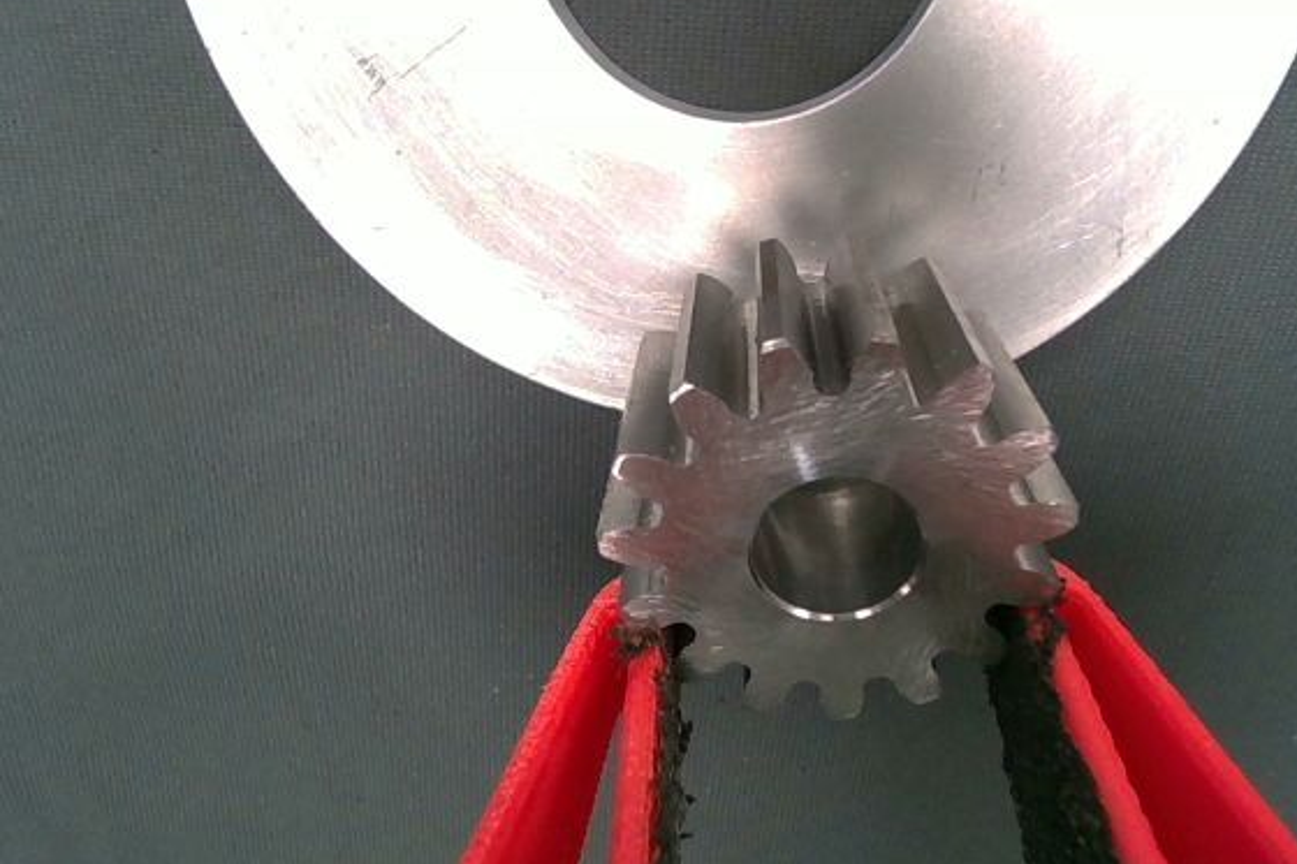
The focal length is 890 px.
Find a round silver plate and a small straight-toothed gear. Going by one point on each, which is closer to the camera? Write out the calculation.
Round silver plate: pixel (1094, 59), depth ≈ 10.5 cm
Small straight-toothed gear: pixel (929, 506), depth ≈ 7.4 cm
Comparison: 7.4 < 10.5
Answer: small straight-toothed gear
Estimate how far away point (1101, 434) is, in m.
0.135
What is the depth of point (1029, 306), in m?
0.119
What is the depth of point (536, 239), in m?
0.117
